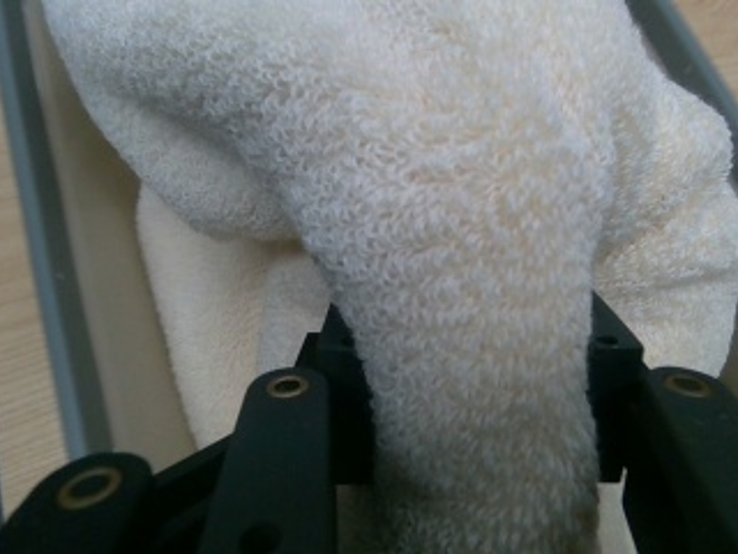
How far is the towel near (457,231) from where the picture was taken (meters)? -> 0.071 m
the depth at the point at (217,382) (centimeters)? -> 16.2 cm
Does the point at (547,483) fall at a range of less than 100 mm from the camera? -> yes
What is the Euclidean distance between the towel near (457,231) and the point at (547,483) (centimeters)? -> 3.9 cm
